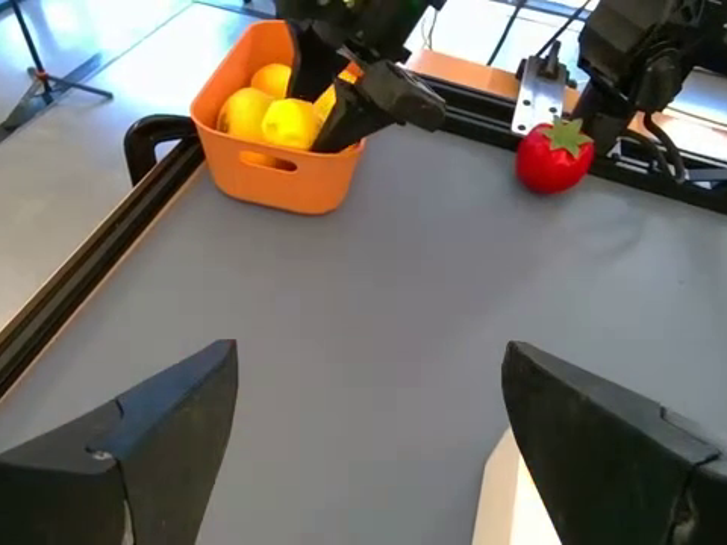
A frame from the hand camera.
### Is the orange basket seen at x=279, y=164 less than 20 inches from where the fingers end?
Yes

